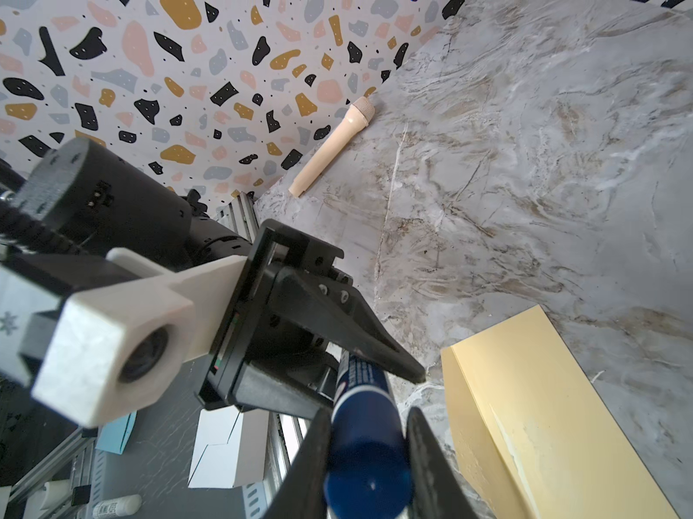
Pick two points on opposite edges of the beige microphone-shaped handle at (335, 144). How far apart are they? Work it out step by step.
Physical size ≈ 20.7 cm
Edges: (296, 196), (361, 112)
Size in the image = √((361 − 296)² + (196 − 112)²) = 106 px
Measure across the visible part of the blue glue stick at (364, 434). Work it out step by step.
Physical size ≈ 2.0 cm
Edges: (331, 434), (403, 434)
Size in the image = 403 − 331 = 72 px
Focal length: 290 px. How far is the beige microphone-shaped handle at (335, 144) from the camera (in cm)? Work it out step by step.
Distance = focal length × physical size / size in the image = 290 × 20.7 / 106 = 56.6 cm
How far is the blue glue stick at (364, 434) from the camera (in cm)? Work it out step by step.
Distance = focal length × physical size / size in the image = 290 × 2.0 / 72 = 8.1 cm
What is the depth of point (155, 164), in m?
0.627
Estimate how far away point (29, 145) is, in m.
0.526
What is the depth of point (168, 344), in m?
0.101
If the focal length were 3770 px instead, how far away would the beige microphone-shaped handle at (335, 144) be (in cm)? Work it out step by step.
Distance = focal length × physical size / size in the image = 3770 × 20.7 / 106 = 736.2 cm
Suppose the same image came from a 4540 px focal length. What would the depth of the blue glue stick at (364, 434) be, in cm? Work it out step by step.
Distance = focal length × physical size / size in the image = 4540 × 2.0 / 72 = 126.1 cm
